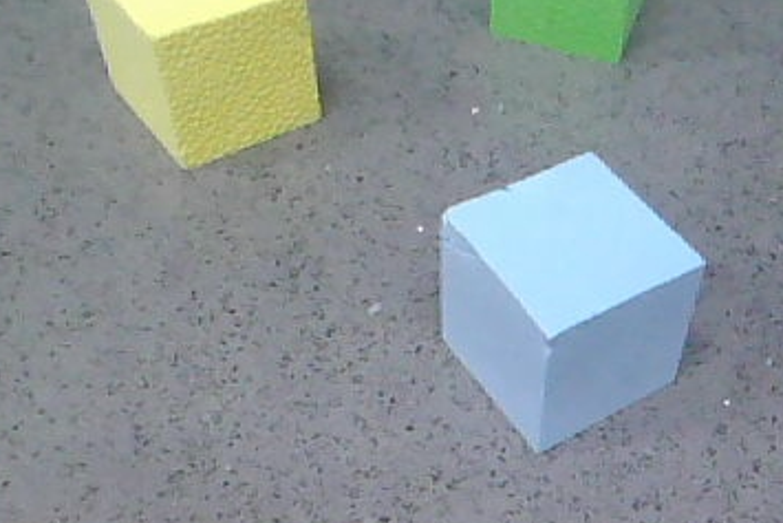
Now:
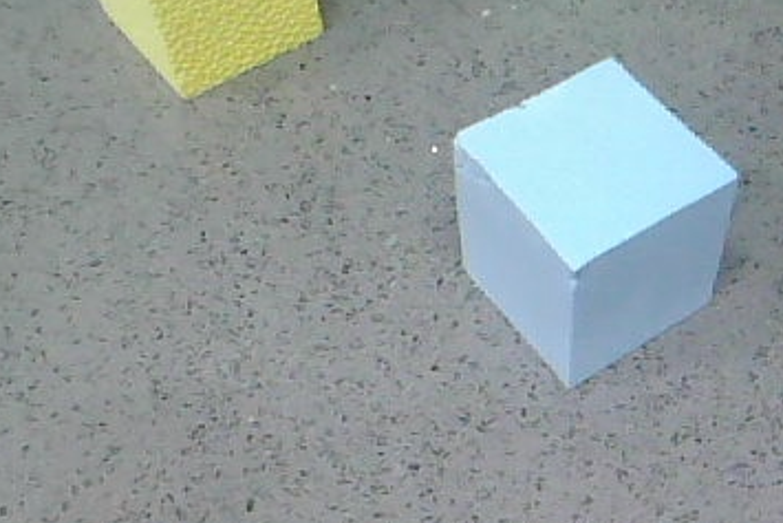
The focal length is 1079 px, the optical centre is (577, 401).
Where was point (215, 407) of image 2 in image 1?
[194, 454]
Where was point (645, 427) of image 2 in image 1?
[607, 492]
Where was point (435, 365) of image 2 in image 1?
[410, 425]
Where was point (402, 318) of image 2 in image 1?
[380, 381]
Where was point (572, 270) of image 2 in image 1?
[547, 338]
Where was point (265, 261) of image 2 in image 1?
[252, 321]
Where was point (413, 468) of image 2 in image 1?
[383, 521]
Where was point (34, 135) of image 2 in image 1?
[37, 194]
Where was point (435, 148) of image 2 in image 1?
[421, 228]
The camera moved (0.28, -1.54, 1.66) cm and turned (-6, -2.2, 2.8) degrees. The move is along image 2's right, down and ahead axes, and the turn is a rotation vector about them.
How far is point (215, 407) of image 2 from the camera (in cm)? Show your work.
Same point in image 1: (194, 454)
Lens distortion: small
With the camera's turn undone = (194, 454) rotated by (6, 2.2, -2.8) degrees = (241, 358)
Shift in y = 358 - 407 = -49 px
Pixels from centre = 358 - 401 = -43 px
Depth = (focal length · move down - pixels from centre · move ahead) / shift = (1079 · (-1.54) - (-43) · 1.66) / (-49) = (-1661.66 - (-71.38)) / (-49) = -1590.28 / (-49) = 32.5 cm
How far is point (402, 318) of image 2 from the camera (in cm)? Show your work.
Same point in image 1: (380, 381)
Lens distortion: small
With the camera's turn undone = (380, 381) rotated by (6, 2.2, -2.8) degrees = (418, 277)
Shift in y = 277 - 318 = -41 px
Pixels from centre = 277 - 401 = -124 px
Depth = (focal length · move down - pixels from centre · move ahead) / shift = (1079 · (-1.54) - (-124) · 1.66) / (-41) = (-1661.66 - (-205.84)) / (-41) = -1455.82 / (-41) = 35.5 cm
